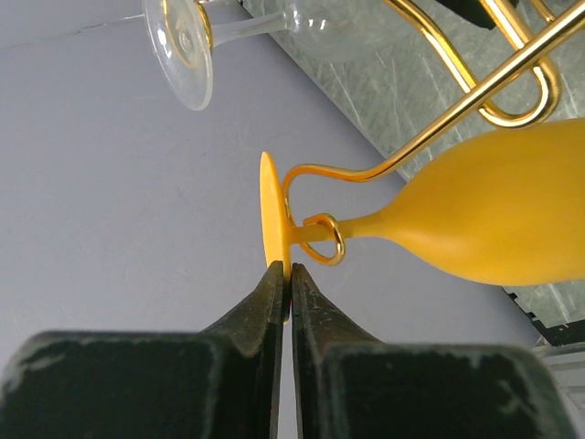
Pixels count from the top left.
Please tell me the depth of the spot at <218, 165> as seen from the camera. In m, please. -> 0.456 m
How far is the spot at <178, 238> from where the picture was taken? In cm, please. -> 40.1 cm
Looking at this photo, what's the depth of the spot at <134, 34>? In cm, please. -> 53.2 cm
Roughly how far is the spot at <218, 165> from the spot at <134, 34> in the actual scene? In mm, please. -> 265 mm
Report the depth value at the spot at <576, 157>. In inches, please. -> 5.6 in
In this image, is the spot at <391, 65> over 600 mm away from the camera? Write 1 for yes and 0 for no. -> 0
